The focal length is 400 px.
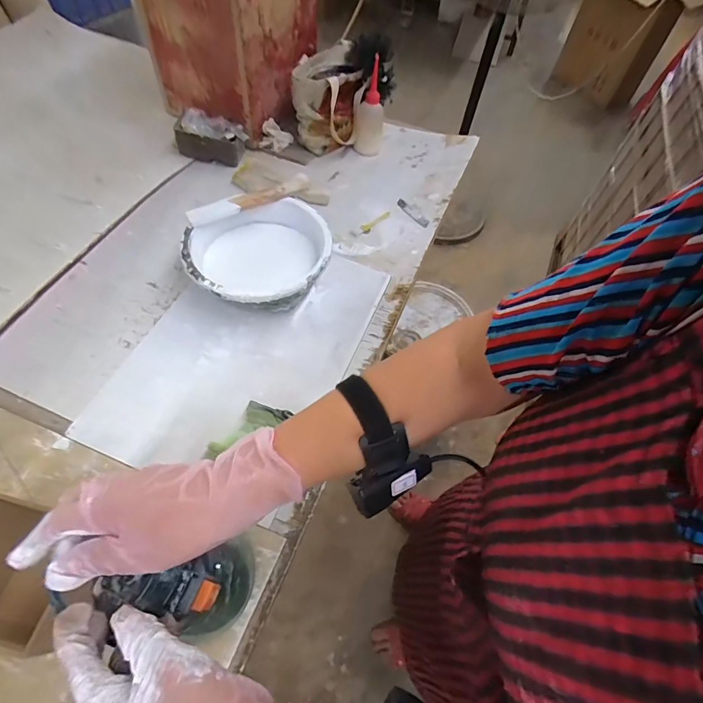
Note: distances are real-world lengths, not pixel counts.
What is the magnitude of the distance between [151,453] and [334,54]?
0.859 meters

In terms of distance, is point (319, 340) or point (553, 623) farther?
point (319, 340)

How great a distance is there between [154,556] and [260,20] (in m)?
0.884

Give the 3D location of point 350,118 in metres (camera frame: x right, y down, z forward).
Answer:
(-0.002, -0.508, 0.896)

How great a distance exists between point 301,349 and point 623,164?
1.192m

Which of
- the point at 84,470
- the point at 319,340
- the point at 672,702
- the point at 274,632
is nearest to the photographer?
the point at 672,702

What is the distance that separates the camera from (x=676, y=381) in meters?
0.180

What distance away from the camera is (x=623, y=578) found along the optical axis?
166mm

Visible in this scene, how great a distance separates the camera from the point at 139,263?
70.5 cm

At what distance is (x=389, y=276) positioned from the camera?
71.2 cm

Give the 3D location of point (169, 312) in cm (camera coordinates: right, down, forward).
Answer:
(-29.0, -6.1, 64.8)

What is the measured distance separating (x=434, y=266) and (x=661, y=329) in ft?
4.943

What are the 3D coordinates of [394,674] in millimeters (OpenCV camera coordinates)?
(106, 791, 962)

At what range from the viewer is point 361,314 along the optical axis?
0.666 metres

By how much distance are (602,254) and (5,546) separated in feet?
1.773

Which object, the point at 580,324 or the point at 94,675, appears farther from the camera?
the point at 94,675

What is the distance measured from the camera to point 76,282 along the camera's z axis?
0.663 m

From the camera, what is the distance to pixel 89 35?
1092mm

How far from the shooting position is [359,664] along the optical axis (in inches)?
38.13

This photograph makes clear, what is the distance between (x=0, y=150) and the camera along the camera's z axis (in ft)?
2.683

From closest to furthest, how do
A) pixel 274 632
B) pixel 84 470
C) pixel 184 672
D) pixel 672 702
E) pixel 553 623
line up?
pixel 672 702
pixel 553 623
pixel 184 672
pixel 84 470
pixel 274 632

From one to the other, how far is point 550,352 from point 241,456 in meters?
0.217

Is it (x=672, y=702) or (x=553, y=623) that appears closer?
(x=672, y=702)
